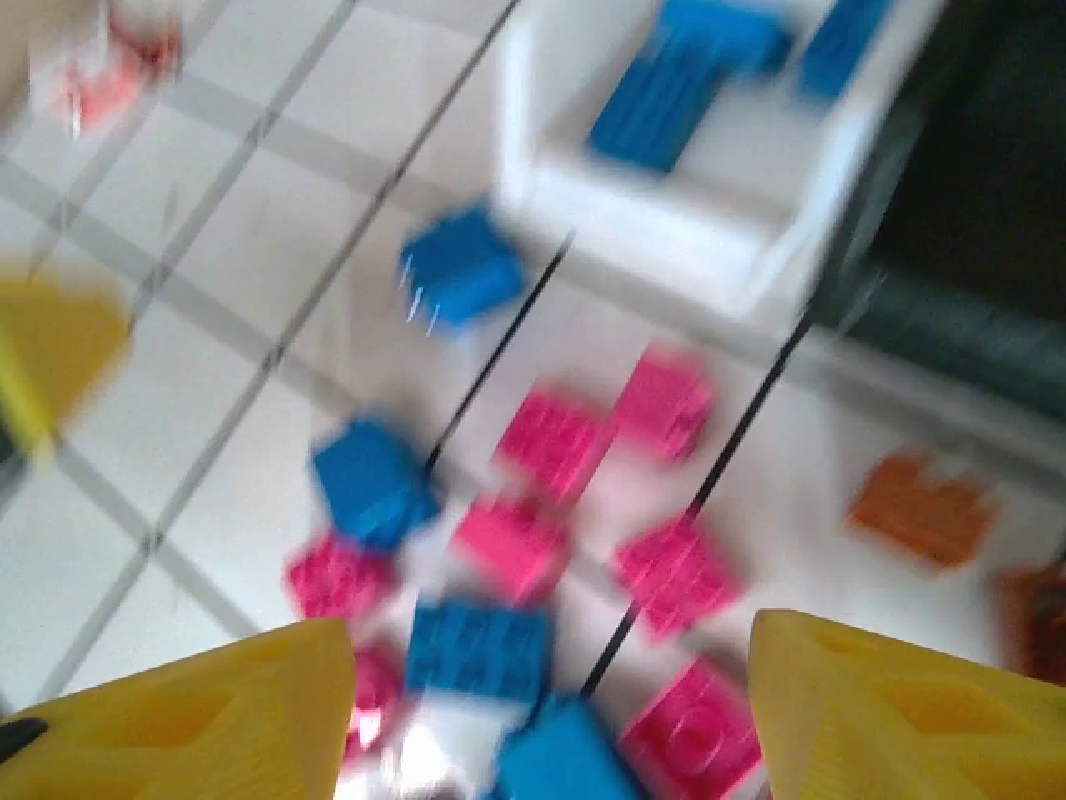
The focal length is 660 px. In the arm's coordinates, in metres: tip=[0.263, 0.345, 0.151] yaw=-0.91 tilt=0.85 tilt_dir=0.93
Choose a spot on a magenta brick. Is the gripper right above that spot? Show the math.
Magenta brick: pixel (520, 545)
Spot straight below the gripper: (669, 646)
Error right in the image ≈ -0.042 m
Error up in the image ≈ 0.031 m
Image right, in the arm's axes = (cos(yaw), sin(yaw)) = (cos(-0.91), sin(-0.91)) = (0.614, -0.790)
Image up, in the arm's axes = (-sin(yaw), cos(yaw)) = (0.790, 0.614)
Move = error right × image right + error up × image up = -0.042 × (0.614, -0.790) + 0.031 × (0.790, 0.614) = (-0.001, 0.052) m
New position = tip + move = (0.263, 0.345) + (-0.001, 0.052) = (0.262, 0.397) m
Length of the move = √((-0.001)² + 0.052²) = 0.052 m
Lined up (within 0.02 m)? 0.052 ≥ 0.02, so no
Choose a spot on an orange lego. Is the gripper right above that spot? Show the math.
Orange lego: pixel (941, 520)
Spot straight below the gripper: (669, 646)
Error right in the image ≈ 0.081 m
Error up in the image ≈ 0.031 m
Image right, in the arm's axes = (cos(yaw), sin(yaw)) = (cos(-0.91), sin(-0.91)) = (0.614, -0.790)
Image up, in the arm's axes = (-sin(yaw), cos(yaw)) = (0.790, 0.614)
Move = error right × image right + error up × image up = 0.081 × (0.614, -0.790) + 0.031 × (0.790, 0.614) = (0.074, -0.045) m
New position = tip + move = (0.263, 0.345) + (0.074, -0.045) = (0.337, 0.300) m
Length of the move = √(0.074² + (-0.045)²) = 0.087 m
Lined up (within 0.02 m)? 0.087 ≥ 0.02, so no
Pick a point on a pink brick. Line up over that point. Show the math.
Pink brick: pixel (690, 745)
Spot straight below the gripper: (669, 646)
Error right in the image ≈ 0.006 m
Error up in the image ≈ -0.028 m
Image right, in the arm's axes = (cos(yaw), sin(yaw)) = (cos(-0.91), sin(-0.91)) = (0.614, -0.790)
Image up, in the arm's axes = (-sin(yaw), cos(yaw)) = (0.790, 0.614)
Move = error right × image right + error up × image up = 0.006 × (0.614, -0.790) + (-0.028) × (0.790, 0.614) = (-0.018, -0.022) m
New position = tip + move = (0.263, 0.345) + (-0.018, -0.022) = (0.245, 0.323) m
Length of the move = √((-0.018)² + (-0.022)²) = 0.028 m
Already lined up (within 0.02 m)? 0.028 ≥ 0.02, so no
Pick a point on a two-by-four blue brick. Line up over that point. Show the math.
Two-by-four blue brick: pixel (487, 650)
Spot straight below the gripper: (669, 646)
Error right in the image ≈ -0.059 m
Error up in the image ≈ -0.001 m
Image right, in the arm's axes = (cos(yaw), sin(yaw)) = (cos(-0.91), sin(-0.91)) = (0.614, -0.790)
Image up, in the arm's axes = (-sin(yaw), cos(yaw)) = (0.790, 0.614)
Move = error right × image right + error up × image up = -0.059 × (0.614, -0.790) + (-0.001) × (0.790, 0.614) = (-0.037, 0.046) m
New position = tip + move = (0.263, 0.345) + (-0.037, 0.046) = (0.226, 0.391) m
Length of the move = √((-0.037)² + 0.046²) = 0.059 m
Already lined up (within 0.02 m)? 0.059 ≥ 0.02, so no
